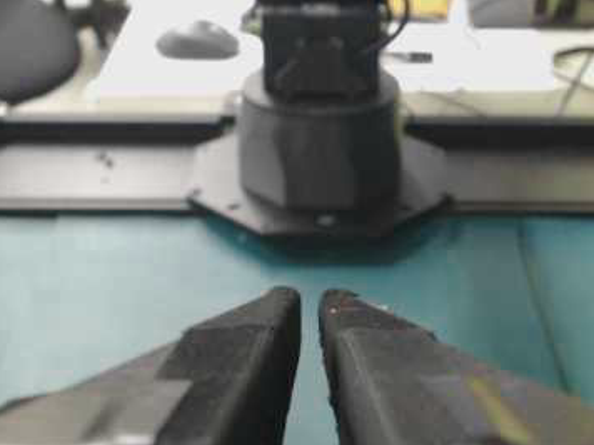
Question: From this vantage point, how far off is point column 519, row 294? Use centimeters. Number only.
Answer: 67.2

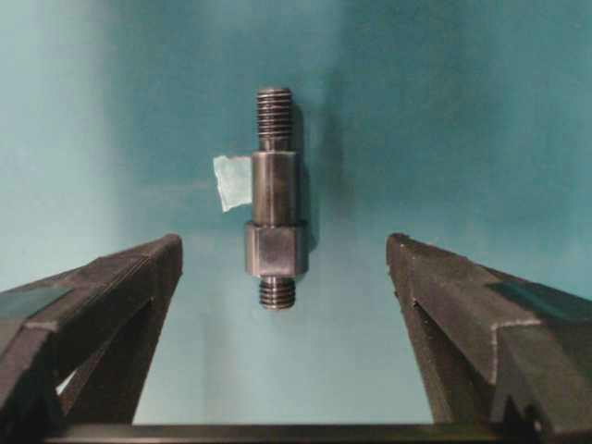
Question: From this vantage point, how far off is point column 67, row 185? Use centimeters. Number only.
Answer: 18.4

